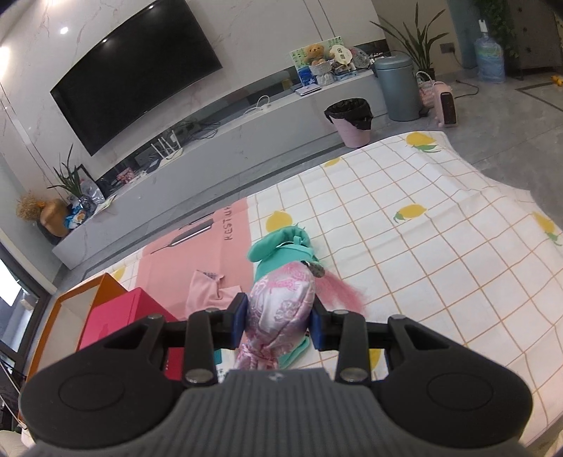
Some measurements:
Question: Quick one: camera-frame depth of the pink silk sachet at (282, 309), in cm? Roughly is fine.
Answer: Roughly 12 cm from the viewpoint.

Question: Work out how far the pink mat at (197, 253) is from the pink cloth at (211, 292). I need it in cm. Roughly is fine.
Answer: I get 14 cm.

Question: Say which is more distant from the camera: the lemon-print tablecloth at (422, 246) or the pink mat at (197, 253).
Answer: The pink mat is the more distant one.

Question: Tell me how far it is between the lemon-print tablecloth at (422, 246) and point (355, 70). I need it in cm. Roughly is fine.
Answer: roughly 164 cm

